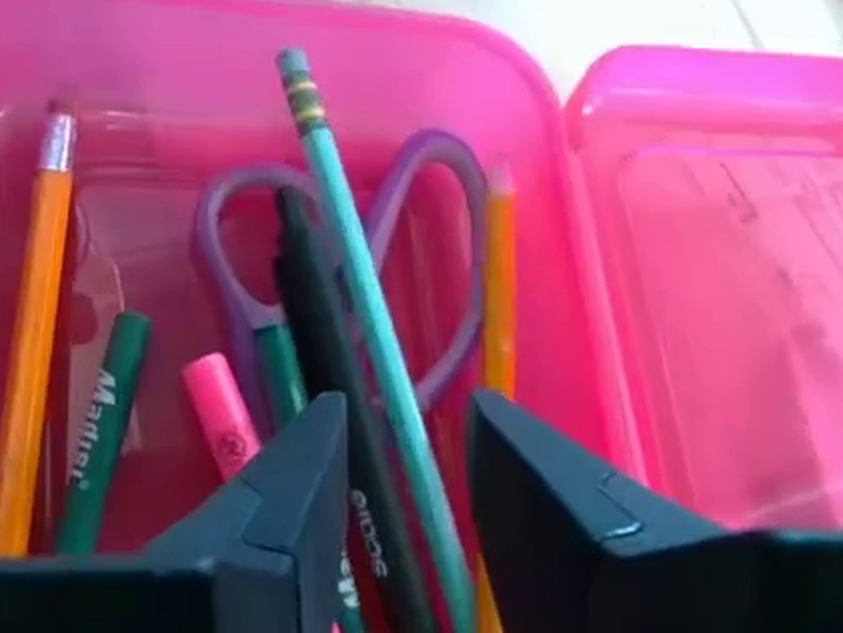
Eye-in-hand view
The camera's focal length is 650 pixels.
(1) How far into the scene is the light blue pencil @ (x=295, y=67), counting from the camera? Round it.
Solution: 15 centimetres
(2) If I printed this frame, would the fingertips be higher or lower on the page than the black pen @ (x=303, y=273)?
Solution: lower
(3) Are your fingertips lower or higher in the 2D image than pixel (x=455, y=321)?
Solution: lower
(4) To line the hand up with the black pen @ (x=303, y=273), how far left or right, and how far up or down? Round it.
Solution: left 2 centimetres, up 1 centimetre
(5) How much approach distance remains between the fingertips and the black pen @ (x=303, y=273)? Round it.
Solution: 4 centimetres
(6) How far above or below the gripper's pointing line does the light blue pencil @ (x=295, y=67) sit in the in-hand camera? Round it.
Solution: up 6 centimetres
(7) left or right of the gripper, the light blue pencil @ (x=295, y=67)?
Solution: left
